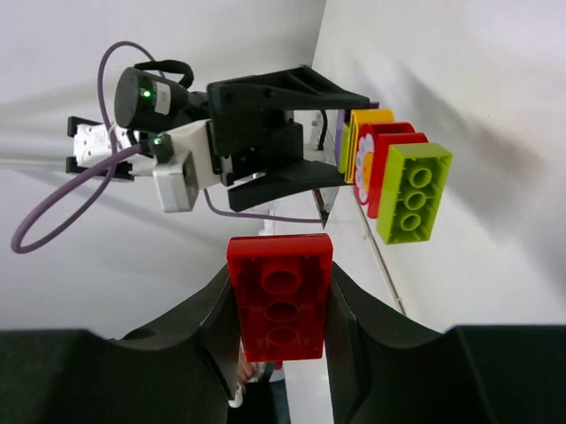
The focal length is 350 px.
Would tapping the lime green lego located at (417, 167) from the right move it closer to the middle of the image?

yes

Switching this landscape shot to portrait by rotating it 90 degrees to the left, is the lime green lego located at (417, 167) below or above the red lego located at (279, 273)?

above

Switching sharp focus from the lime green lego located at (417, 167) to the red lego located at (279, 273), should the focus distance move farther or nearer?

nearer

